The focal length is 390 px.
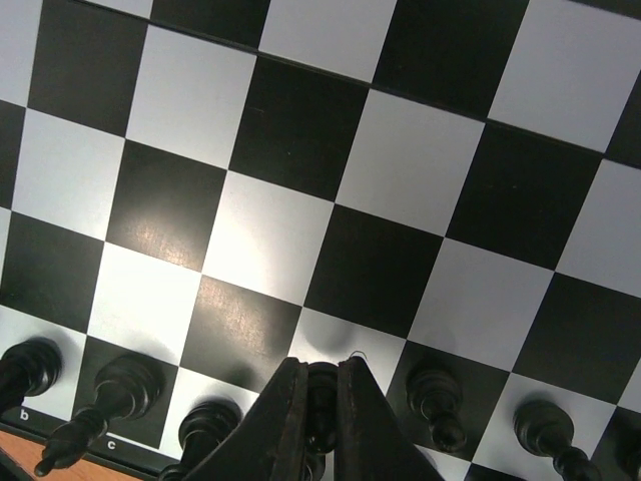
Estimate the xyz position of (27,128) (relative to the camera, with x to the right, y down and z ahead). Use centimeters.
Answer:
(-8.7, -3.3, 11.5)

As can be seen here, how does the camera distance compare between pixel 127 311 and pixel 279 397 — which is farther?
pixel 127 311

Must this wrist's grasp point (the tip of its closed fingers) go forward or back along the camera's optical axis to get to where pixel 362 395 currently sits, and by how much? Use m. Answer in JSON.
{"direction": "back", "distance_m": 0.024}

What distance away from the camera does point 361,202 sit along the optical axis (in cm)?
10.8

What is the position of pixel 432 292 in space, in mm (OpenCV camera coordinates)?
(31, 15, 111)

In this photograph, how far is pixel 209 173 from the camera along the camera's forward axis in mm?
111

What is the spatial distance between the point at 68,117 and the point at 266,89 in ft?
0.195

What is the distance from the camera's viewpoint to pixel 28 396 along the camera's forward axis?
123 millimetres

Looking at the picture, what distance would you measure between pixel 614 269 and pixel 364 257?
6.8 cm

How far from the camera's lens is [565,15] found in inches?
3.79

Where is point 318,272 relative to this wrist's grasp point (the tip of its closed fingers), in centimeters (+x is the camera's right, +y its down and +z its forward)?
(-0.2, -2.5, 1.7)

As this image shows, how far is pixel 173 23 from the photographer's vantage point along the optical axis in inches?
4.15

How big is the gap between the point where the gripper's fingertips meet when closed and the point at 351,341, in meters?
0.022

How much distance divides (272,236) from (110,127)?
0.056 m

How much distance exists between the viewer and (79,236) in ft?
0.389

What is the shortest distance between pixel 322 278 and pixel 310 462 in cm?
5.4

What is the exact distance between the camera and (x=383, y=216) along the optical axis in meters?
0.108

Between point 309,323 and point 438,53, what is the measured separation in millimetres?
81

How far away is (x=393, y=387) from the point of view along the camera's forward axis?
0.383ft

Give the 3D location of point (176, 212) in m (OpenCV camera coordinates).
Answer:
(-0.042, -0.008, 0.114)

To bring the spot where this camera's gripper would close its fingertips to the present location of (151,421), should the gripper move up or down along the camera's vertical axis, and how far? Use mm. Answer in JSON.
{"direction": "down", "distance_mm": 25}

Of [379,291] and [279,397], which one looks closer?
[279,397]

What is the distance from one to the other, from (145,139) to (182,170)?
14 millimetres

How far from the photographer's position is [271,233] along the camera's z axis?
0.368ft
